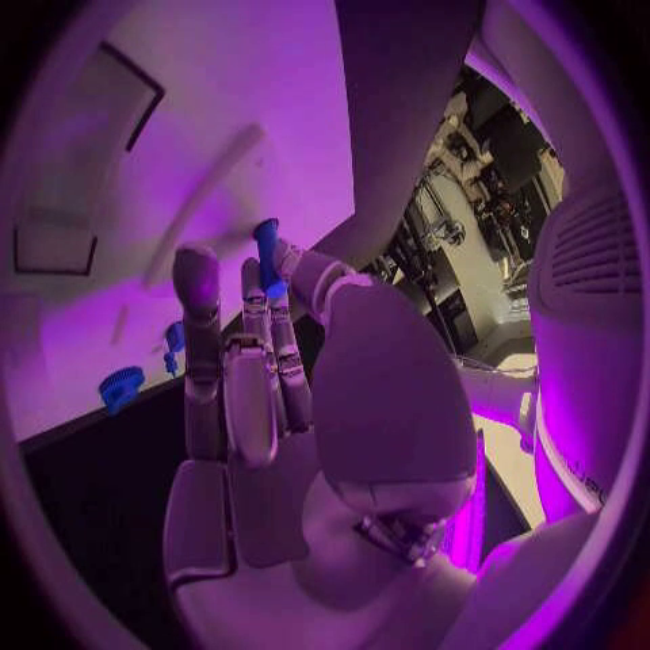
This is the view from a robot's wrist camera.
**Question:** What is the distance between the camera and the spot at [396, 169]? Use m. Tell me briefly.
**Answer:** From the lens, the spot at [396, 169] is about 0.182 m away.

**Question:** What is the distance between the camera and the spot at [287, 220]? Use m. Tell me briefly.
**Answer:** From the lens, the spot at [287, 220] is about 0.151 m away.

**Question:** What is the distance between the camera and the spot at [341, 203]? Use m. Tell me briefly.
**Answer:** From the lens, the spot at [341, 203] is about 0.186 m away.

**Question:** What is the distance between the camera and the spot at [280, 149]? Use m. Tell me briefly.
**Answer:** From the lens, the spot at [280, 149] is about 0.088 m away.

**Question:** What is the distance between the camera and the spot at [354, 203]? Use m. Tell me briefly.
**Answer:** From the lens, the spot at [354, 203] is about 0.203 m away.

